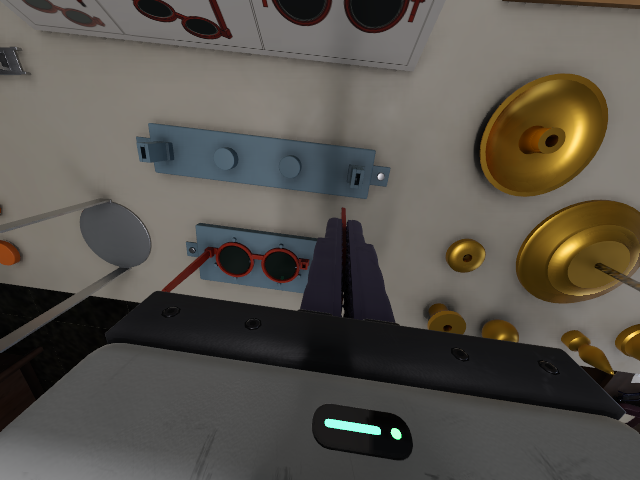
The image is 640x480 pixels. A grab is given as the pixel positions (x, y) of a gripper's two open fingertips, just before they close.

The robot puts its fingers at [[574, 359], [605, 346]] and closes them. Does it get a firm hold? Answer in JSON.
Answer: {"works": true}

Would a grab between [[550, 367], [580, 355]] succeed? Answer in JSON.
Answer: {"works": false, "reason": "finger_hits_object"}

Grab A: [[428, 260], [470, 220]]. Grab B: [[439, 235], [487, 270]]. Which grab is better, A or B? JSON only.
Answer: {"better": "B", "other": "slips"}

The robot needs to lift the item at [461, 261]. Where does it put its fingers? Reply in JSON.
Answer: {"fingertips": [[442, 269], [485, 237]]}

